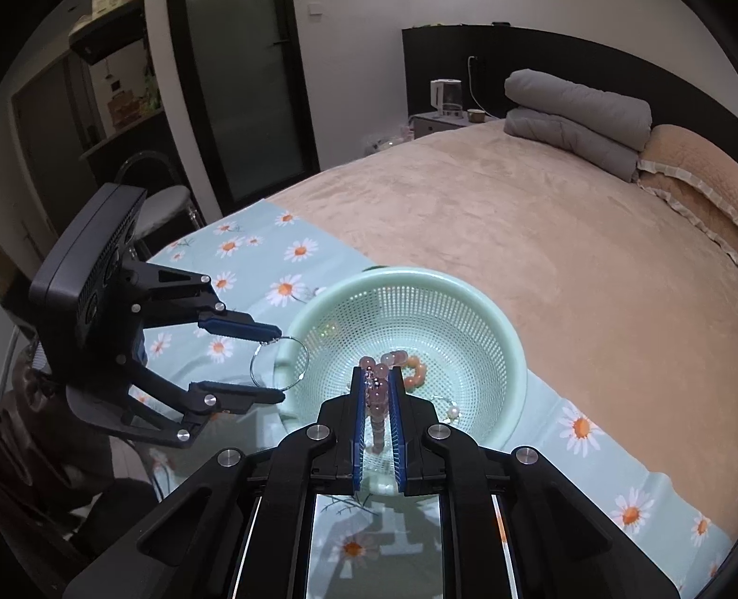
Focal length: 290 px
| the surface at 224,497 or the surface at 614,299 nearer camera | the surface at 224,497 |
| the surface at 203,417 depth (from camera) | 5.3 in |
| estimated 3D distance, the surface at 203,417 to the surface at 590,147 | 50.4 in |
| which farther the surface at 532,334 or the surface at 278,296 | the surface at 278,296 |
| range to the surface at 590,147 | 29.1 in |
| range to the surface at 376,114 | 68.6 in |
